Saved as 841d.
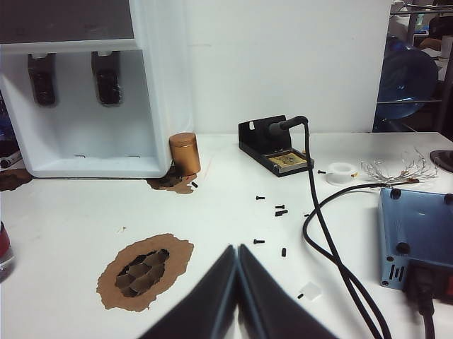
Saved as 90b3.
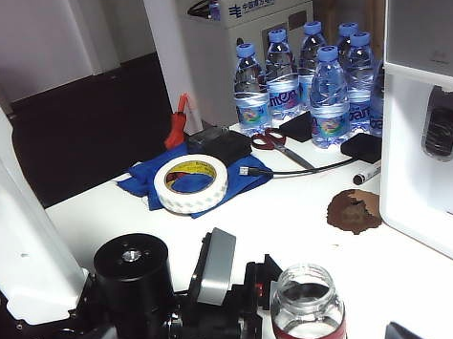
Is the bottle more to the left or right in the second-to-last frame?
Left.
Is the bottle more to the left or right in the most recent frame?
Right.
